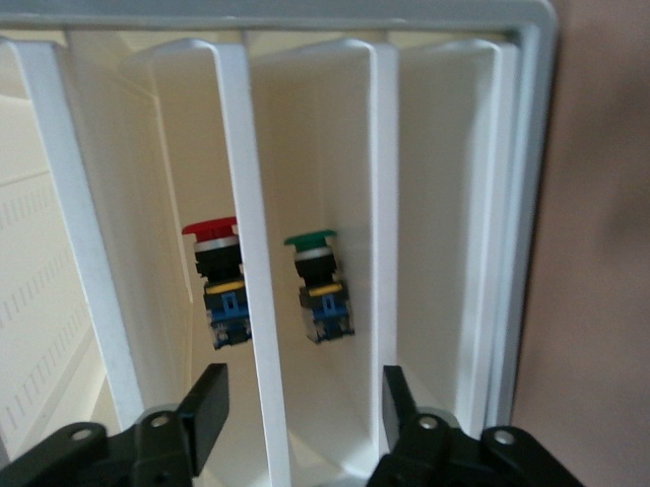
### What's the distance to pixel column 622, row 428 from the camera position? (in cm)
Looks like 18.6 cm.

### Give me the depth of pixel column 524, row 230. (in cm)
Depth: 21.8 cm.

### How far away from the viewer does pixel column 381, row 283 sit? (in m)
It's about 0.205 m away.

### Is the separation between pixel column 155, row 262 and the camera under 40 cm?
yes

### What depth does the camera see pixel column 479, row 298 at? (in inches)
Maybe 9.3 in.

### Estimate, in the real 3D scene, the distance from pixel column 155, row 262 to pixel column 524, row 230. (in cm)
That's roughly 23.8 cm.

